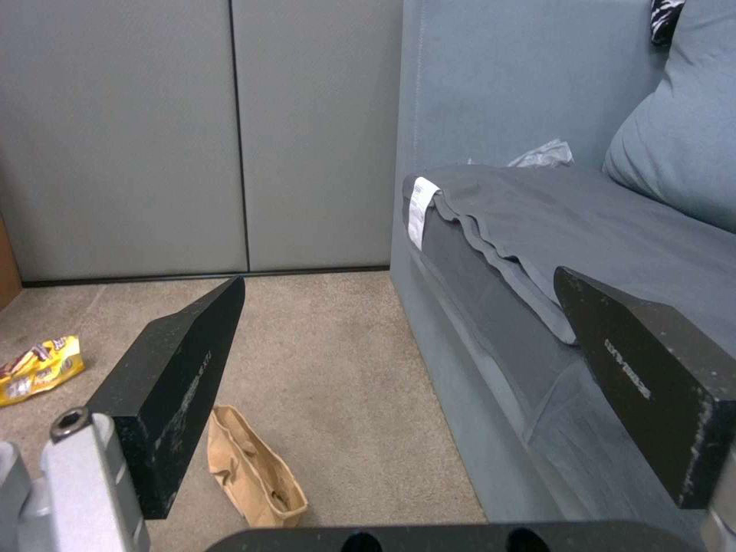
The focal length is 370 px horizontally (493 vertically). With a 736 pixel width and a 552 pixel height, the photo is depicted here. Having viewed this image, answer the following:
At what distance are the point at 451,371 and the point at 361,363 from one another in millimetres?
217

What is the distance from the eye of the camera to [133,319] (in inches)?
33.46

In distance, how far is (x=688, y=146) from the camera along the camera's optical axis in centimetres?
54.8

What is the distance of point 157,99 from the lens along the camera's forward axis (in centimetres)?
84.9

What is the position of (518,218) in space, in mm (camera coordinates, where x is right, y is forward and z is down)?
(198, 496, -58)

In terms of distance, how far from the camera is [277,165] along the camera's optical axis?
0.948 meters

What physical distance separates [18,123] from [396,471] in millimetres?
977

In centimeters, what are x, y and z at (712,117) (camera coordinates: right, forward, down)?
(49.6, 53.6, -17.3)

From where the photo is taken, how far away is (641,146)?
0.627m

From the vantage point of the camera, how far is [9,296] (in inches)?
34.47

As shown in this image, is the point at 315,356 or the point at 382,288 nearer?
the point at 315,356

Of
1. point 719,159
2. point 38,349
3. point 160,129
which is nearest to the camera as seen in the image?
point 719,159

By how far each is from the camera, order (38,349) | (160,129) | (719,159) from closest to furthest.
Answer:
1. (719,159)
2. (38,349)
3. (160,129)

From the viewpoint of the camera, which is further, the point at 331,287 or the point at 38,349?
the point at 331,287

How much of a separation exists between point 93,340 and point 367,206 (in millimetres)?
679

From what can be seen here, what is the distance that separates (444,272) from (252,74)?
61.2cm

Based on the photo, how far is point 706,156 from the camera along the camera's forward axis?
52.4 centimetres

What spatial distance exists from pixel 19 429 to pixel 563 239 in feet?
2.794

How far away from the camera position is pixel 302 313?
90.4 centimetres

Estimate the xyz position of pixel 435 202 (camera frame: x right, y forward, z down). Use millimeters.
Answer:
(100, 573, -86)

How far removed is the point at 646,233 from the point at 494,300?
244 mm

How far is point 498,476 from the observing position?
0.495m

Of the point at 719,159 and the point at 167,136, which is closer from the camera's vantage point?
the point at 719,159
